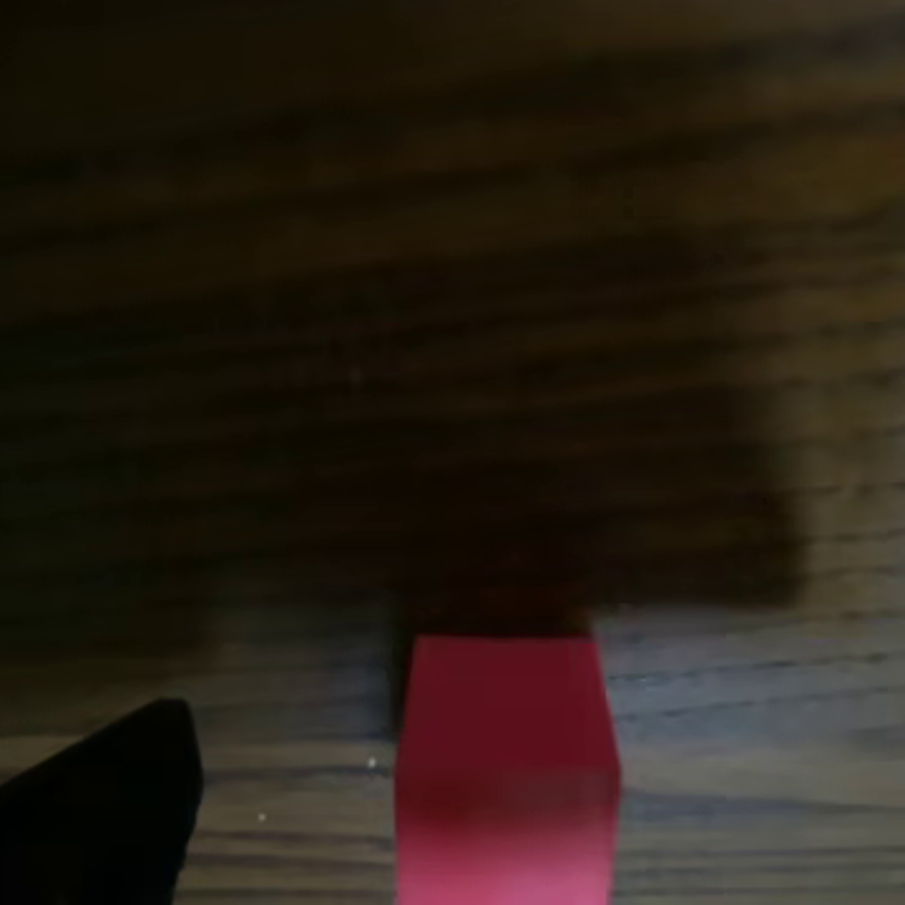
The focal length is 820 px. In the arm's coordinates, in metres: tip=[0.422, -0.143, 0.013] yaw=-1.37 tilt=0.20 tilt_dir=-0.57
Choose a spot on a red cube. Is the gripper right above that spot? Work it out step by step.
Red cube: pixel (506, 767)
Spot straight below the gripper: (549, 756)
Gap right in the picture ≈ -0.006 m
Gap up in the picture ≈ 0.002 m
Picture right, in the arm's axes = (cos(yaw), sin(yaw)) = (cos(-1.37), sin(-1.37)) = (0.199, -0.980)
Picture up, in the arm's axes = (-sin(yaw), cos(yaw)) = (0.980, 0.199)
Move = gap right · picture right + gap up · picture up = -0.006 · (0.199, -0.980) + 0.002 · (0.980, 0.199) = (0.001, 0.006) m
Goal = tip + move = (0.422, -0.143) + (0.001, 0.006) = (0.423, -0.137) m
Distance to move = √(0.001² + 0.006²) = 0.006 m
Lined up (within 0.02 m)? 0.006 < 0.02, so yes
